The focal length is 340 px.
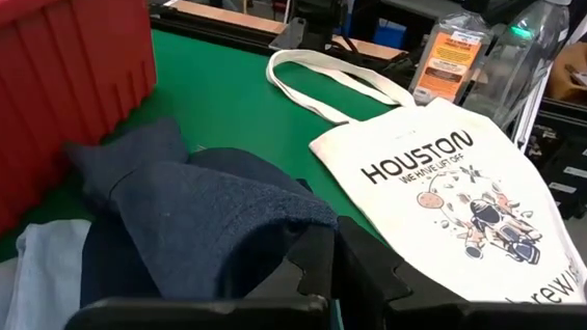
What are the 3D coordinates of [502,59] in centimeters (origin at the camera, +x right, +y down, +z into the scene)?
(31.5, -15.9, 50.7)

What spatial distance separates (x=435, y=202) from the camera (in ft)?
1.38

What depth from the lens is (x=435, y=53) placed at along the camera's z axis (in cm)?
51.3

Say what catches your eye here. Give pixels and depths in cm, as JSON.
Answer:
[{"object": "red bin", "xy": [53, 47], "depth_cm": 31.8}, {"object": "white HOUSTON tote", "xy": [447, 193], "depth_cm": 43.3}]

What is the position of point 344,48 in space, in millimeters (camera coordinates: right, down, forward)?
(97, -223, 648)

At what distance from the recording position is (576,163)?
597 mm

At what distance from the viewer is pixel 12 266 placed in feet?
0.90

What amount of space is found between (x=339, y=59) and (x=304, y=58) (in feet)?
0.21

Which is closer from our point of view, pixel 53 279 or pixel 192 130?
pixel 53 279

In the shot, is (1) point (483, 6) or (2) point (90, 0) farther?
(1) point (483, 6)

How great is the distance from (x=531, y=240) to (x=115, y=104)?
0.54 meters

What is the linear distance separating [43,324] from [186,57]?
0.50 metres

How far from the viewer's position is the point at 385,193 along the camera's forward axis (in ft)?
1.39

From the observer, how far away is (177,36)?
0.67 meters

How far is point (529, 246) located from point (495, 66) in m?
0.28

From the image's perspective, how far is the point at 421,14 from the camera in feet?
2.52

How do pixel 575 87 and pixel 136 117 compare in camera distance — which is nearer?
pixel 136 117

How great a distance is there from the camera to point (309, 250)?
0.258 ft
